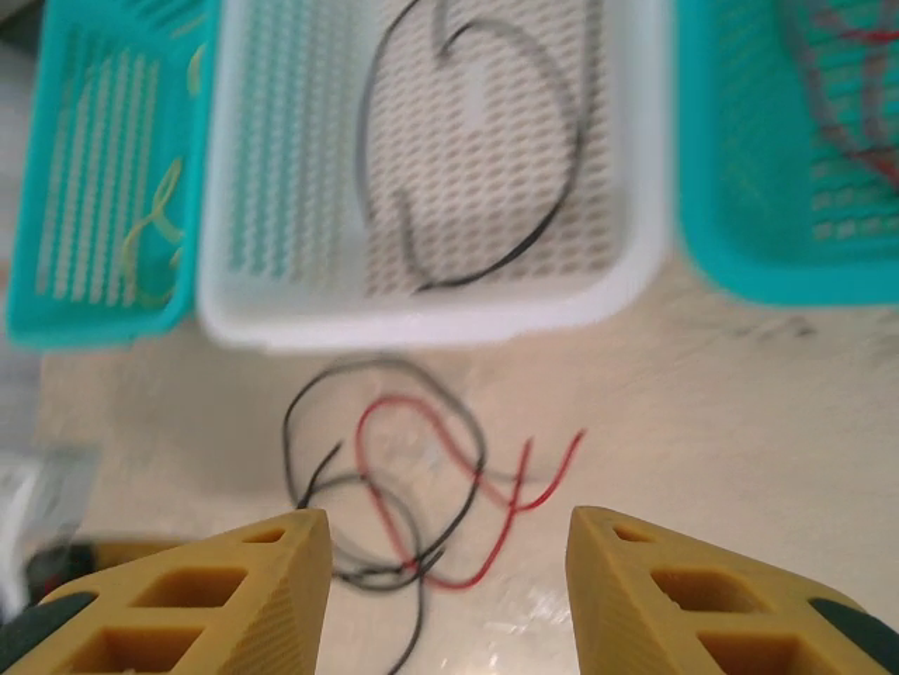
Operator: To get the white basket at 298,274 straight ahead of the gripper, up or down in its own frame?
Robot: In the tool frame, pointing straight at the white basket at 298,274 requires the gripper to move down.
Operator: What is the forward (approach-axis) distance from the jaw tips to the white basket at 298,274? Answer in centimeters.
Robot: Around 27.8 cm to go.
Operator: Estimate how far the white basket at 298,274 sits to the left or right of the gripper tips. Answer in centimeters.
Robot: 10.3 cm left to line up with the white basket at 298,274.
